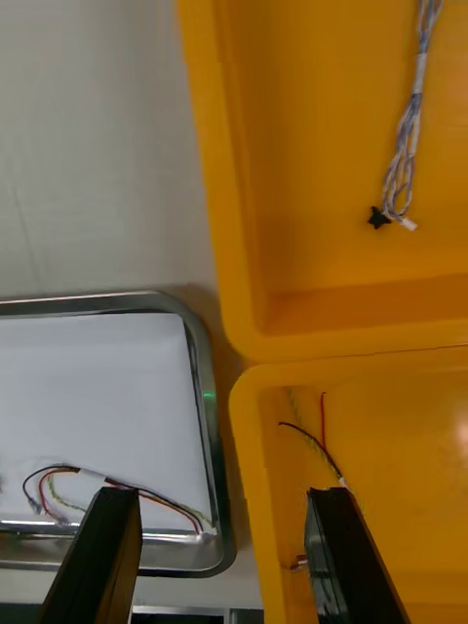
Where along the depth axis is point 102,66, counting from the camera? 9.2 in
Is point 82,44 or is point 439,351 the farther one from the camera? point 82,44
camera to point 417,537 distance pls 12.6 in
